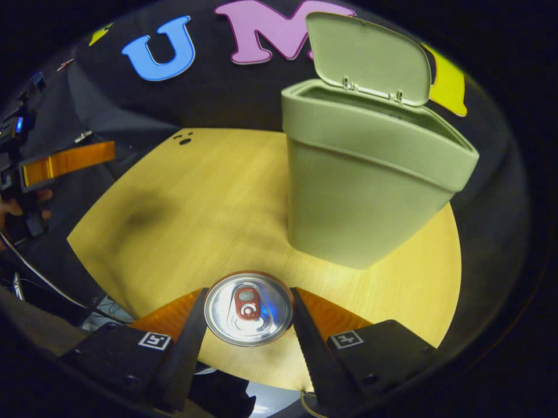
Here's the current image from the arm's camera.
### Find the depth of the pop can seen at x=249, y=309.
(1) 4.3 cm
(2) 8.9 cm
2

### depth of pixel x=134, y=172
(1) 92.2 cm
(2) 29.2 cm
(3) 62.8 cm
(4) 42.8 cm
4

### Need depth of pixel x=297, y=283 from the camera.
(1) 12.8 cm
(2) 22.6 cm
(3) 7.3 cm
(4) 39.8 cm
2

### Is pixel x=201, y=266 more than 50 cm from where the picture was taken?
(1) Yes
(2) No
2

